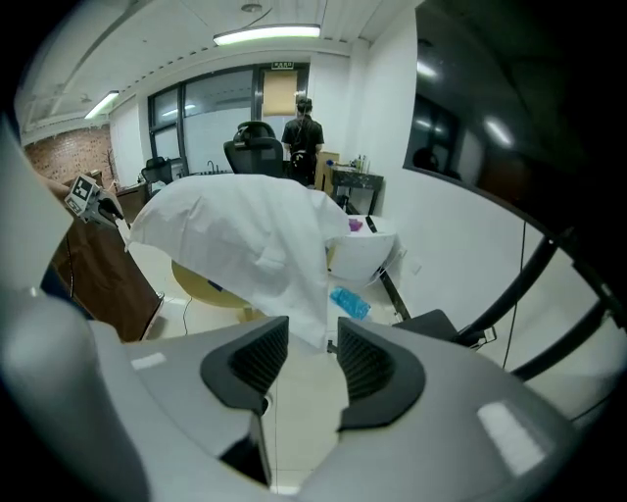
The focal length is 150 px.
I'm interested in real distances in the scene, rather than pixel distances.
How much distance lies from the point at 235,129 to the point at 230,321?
3078 millimetres

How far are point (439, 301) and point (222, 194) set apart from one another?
1.09m

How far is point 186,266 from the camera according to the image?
26.1 cm

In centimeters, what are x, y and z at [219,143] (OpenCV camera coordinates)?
(-183.2, -195.3, 223.2)

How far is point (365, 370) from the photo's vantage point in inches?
2.76

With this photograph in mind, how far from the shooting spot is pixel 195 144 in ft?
7.03

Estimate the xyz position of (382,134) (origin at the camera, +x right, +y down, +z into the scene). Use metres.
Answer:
(0.699, -1.141, 1.247)

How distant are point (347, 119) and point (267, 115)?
1432mm

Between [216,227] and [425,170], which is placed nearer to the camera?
[216,227]

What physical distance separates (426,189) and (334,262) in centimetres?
87.1

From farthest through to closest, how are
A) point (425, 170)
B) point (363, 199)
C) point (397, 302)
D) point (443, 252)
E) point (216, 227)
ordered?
point (363, 199) → point (397, 302) → point (443, 252) → point (425, 170) → point (216, 227)

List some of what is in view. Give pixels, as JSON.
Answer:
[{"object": "cloth", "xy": [246, 235]}]

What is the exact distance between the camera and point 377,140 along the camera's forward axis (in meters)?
1.36

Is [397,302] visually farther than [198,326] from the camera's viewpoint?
Yes

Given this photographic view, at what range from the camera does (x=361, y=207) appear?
5.750 ft

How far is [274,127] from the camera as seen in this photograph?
222.6 centimetres

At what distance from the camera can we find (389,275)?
1208mm

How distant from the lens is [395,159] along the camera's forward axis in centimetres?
109.8
